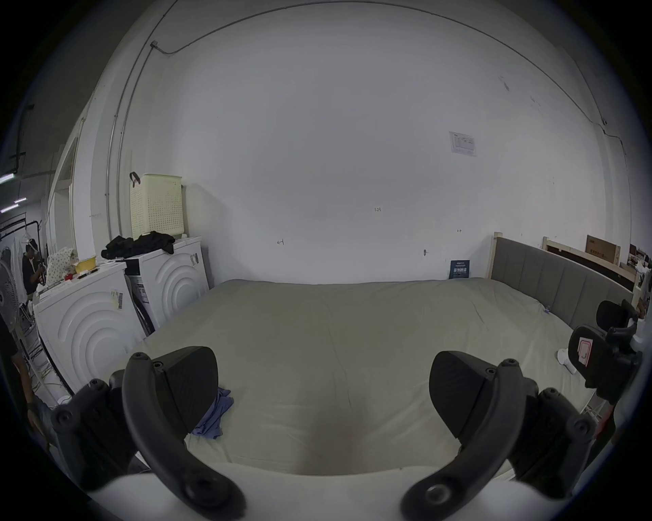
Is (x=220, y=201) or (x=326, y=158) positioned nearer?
(x=326, y=158)

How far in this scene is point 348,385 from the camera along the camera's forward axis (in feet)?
1.520

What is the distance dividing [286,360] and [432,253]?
1.133 m

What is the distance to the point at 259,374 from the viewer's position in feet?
1.644

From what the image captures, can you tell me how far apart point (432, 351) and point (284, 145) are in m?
1.367

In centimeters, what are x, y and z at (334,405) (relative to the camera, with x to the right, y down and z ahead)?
(2.0, 36.6, 40.0)

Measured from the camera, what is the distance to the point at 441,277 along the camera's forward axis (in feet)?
4.067

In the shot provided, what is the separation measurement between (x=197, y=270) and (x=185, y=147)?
3.395 feet

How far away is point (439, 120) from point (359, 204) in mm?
880

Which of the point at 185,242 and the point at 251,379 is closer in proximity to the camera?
the point at 251,379

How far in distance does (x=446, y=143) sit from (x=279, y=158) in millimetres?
1143

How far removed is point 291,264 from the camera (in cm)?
130.2

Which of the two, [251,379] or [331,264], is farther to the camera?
[331,264]

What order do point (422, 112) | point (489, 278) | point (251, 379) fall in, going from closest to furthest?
point (251, 379), point (422, 112), point (489, 278)

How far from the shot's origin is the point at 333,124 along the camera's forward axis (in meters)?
1.042

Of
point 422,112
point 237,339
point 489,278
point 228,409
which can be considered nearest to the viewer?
point 228,409

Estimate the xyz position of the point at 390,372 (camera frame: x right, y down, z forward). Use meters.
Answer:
(0.191, 0.333, 0.493)

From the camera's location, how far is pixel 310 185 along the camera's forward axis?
1.160m

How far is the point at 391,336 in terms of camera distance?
662 millimetres

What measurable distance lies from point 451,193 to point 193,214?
1920 millimetres

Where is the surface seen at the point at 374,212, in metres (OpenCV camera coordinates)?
(0.300, -0.309, 1.171)

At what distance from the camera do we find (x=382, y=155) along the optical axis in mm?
1072

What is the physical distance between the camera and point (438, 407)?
6.3 cm
